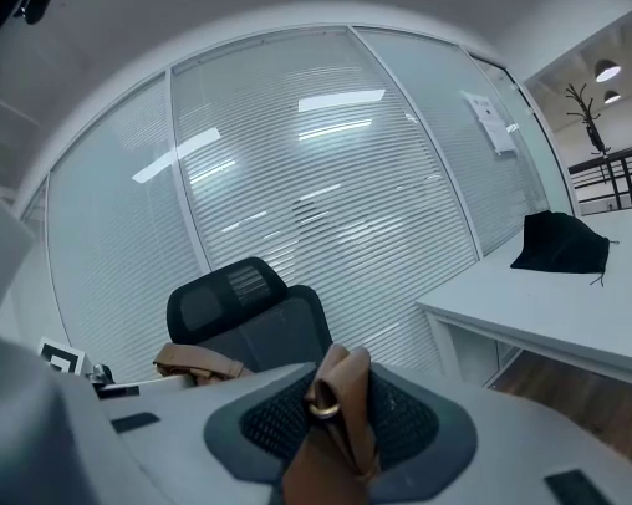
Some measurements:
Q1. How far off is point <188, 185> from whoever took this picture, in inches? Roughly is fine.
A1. 25 in.

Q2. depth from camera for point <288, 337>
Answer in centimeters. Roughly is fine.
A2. 54 cm.

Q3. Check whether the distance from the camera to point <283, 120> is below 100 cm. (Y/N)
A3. Y.

